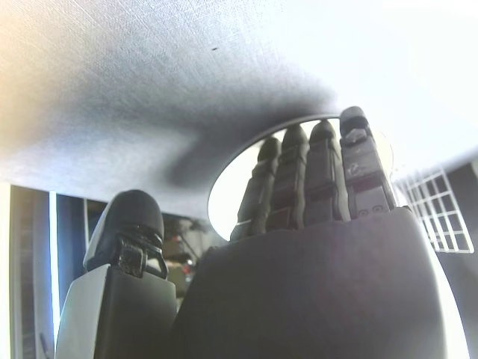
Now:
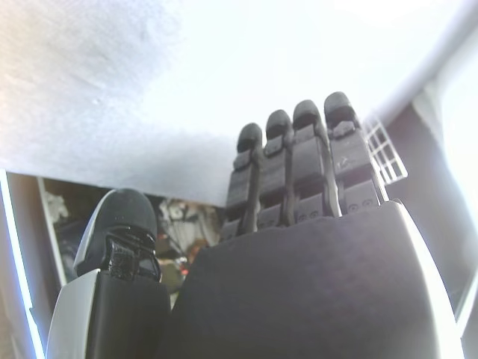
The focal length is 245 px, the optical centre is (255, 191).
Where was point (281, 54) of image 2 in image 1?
[389, 129]
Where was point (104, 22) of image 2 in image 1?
[239, 95]
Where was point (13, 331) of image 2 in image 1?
[39, 335]
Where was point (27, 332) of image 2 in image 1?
[52, 338]
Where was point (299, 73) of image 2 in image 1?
[394, 144]
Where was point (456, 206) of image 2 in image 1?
out of view
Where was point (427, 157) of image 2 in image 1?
out of view
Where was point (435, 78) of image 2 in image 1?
out of view
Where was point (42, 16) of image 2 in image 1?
[182, 85]
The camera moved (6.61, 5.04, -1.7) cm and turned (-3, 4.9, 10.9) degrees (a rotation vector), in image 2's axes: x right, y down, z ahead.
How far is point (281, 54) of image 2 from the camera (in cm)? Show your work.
Match in image 1: (389, 129)
Lens distortion: small
With the camera's turn undone = (389, 129) rotated by (3, -4.9, -10.9) degrees = (350, 96)
Disparity in x = 350 - 281 = 69 px
Pixels from centre = 350 - 255 = 95 px
Depth = (focal length * move right - pixels from centre * move ahead) / disparity = (245 * 6.61 - 95 * (-1.7)) / 69 = (1619.45 - (-161.5)) / 69 = 1780.95 / 69 = 25.8 cm
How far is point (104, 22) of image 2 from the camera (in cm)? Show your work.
Match in image 1: (239, 95)
Lens distortion: small
With the camera's turn undone = (239, 95) rotated by (3, -4.9, -10.9) degrees = (197, 86)
Disparity in x = 197 - 104 = 93 px
Pixels from centre = 197 - 255 = -58 px
Depth = (focal length * move right - pixels from centre * move ahead) / disparity = (245 * 6.61 - (-58) * (-1.7)) / 93 = (1619.45 - 98.6) / 93 = 1520.85 / 93 = 16.4 cm
